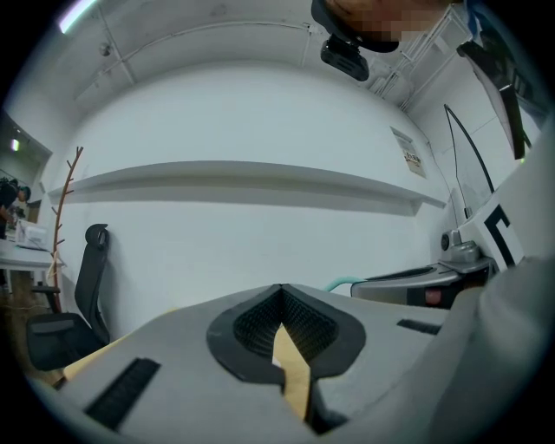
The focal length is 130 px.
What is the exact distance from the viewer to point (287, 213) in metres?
0.728

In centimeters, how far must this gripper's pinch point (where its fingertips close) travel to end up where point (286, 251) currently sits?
58.3

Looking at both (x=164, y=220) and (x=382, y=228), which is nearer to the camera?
(x=164, y=220)

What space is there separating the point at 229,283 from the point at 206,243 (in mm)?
237

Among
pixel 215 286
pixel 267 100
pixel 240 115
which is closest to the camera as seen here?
pixel 215 286

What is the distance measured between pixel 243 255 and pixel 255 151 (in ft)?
1.738

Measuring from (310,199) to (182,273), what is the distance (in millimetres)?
837

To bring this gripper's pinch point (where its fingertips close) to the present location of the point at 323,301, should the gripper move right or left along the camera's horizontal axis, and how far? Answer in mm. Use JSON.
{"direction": "right", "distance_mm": 20}

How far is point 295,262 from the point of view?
676mm

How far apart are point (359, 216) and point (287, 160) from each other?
23.46 inches

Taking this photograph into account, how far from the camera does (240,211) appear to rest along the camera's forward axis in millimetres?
692

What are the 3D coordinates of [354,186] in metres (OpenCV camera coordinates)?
(0.509, -0.236, 0.792)

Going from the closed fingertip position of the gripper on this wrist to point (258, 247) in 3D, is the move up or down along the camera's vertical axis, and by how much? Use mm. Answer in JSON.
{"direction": "down", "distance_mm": 84}

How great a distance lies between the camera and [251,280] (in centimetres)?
62.4

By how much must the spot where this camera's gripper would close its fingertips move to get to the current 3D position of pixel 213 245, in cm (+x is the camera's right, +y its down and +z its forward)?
(-34.3, 7.5, 52.3)

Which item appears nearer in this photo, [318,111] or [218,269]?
[218,269]

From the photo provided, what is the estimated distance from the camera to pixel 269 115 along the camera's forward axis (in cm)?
67.7

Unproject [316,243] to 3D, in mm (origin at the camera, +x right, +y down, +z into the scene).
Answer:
(212, 125, 715)

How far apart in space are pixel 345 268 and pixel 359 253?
140 mm

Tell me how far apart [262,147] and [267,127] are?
6.65 inches

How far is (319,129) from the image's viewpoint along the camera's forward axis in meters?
0.710

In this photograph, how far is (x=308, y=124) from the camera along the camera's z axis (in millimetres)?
706

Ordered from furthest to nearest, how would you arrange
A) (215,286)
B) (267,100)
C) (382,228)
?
(382,228) → (267,100) → (215,286)

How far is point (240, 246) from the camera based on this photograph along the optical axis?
2.141 feet

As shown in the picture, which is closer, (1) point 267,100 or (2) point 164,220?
(2) point 164,220

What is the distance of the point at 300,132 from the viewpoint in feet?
2.223

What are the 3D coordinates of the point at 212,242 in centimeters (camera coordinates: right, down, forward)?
(-34.1, 11.1, 63.6)
